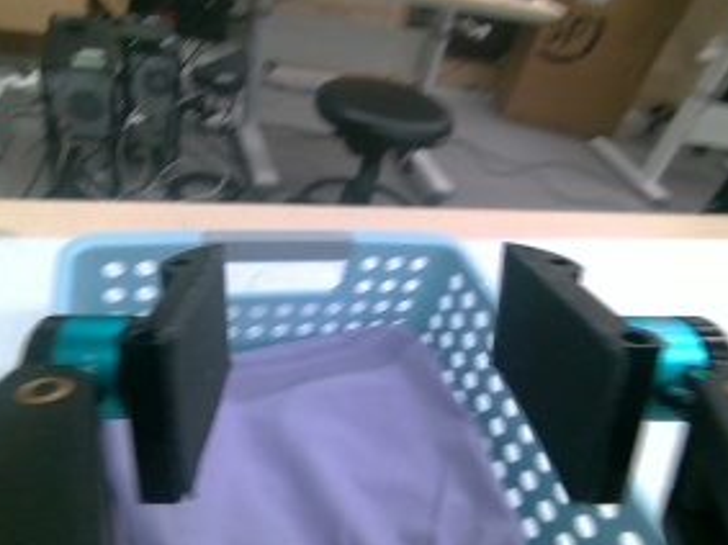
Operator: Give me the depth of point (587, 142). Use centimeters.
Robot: That's 265.1 centimeters.
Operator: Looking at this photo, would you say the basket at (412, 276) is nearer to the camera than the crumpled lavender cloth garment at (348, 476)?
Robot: No.
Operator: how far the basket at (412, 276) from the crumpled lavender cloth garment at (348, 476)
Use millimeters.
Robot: roughly 118 millimeters
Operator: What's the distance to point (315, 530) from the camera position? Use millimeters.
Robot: About 261 millimeters from the camera.
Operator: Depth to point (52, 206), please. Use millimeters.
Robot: The depth is 421 millimeters.
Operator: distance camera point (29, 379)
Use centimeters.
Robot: Its depth is about 6.4 centimeters.
